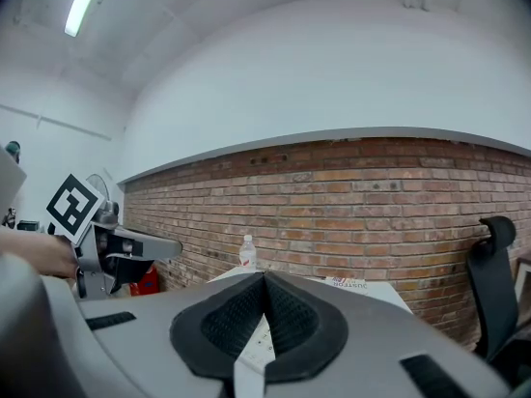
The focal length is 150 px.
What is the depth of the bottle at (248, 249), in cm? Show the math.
Real size ≈ 13.1 cm
Edges: (248, 235), (248, 267)
Size in the image = 267 - 235 = 32 px
Distance from the camera = focal length * real size / size in the image = 150 * 13.1 / 32 = 61.4 cm
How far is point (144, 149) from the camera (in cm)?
125.7
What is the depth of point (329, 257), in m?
0.639
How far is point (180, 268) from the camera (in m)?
1.055
